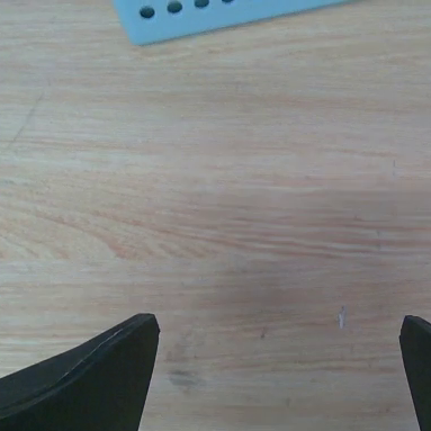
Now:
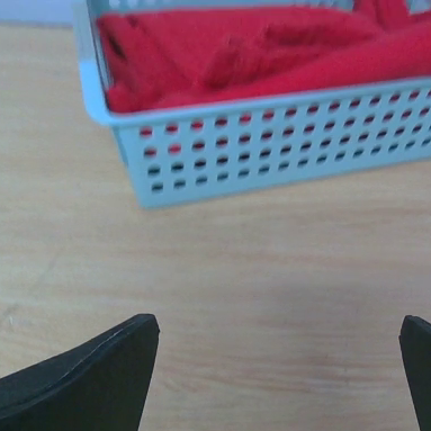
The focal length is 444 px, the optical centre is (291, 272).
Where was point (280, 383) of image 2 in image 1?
[300, 247]
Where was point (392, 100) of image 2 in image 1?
out of view
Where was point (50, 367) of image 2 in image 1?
on the gripper
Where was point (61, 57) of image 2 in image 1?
out of view
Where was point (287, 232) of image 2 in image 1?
[310, 71]
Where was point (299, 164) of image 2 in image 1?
out of view
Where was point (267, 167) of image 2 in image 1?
out of view
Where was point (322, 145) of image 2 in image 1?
out of view
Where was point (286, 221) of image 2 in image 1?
[309, 57]
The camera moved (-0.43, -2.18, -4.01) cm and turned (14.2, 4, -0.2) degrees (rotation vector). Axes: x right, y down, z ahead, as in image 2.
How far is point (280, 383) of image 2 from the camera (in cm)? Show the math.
Same point in image 1: (300, 247)
Lens distortion: small
Corrected for the turn = (300, 247) rotated by (-14.2, -4, 0.2) degrees = (269, 358)
Disparity in y = 358 − 383 = -25 px
Pixels from centre = 358 − 272 = 86 px
Depth = (focal length × move down − pixels from centre × move ahead) / disparity = (444 × (-2.18) − 86 × (-4.01)) / (-25) = (-967.92 − (-344.86)) / (-25) = -623.06 / (-25) = 24.9 cm
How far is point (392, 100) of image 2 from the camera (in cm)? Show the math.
Same point in image 1: out of view, so can't triangulate
Depth ≈ 29.7 cm
